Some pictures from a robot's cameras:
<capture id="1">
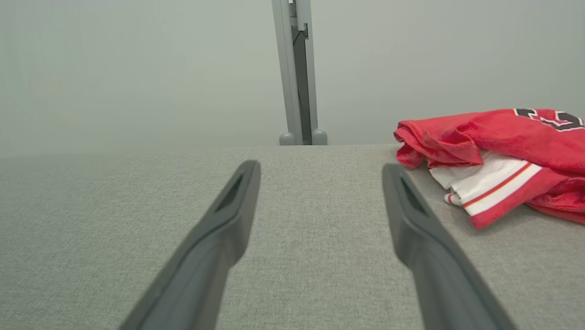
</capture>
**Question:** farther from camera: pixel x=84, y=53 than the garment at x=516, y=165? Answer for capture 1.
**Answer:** yes

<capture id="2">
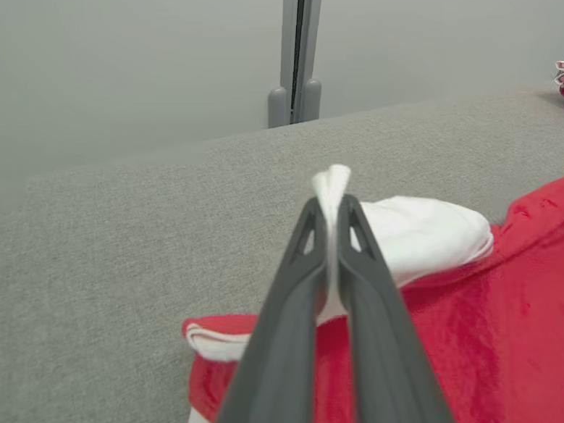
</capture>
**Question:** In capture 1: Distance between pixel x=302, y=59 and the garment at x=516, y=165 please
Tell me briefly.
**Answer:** Best guess: 56.9 centimetres.

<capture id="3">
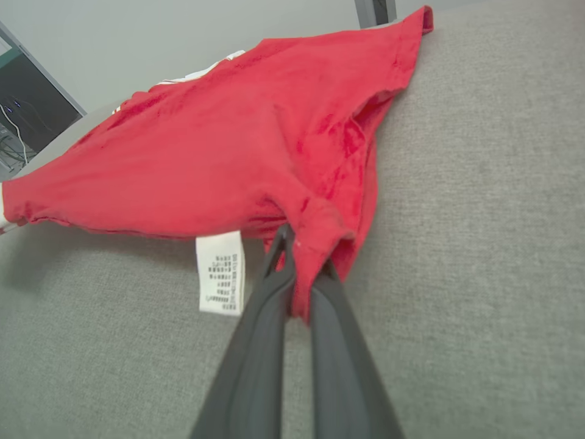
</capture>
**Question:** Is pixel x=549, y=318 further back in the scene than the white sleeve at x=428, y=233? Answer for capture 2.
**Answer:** yes

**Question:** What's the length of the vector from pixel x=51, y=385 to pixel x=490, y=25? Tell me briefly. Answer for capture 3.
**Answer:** 43.7 centimetres or so.

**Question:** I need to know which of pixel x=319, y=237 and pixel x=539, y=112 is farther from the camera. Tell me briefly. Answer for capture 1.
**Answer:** Pixel x=539, y=112, it's more distant.

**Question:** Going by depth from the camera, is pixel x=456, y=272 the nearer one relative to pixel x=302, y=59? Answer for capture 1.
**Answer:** yes

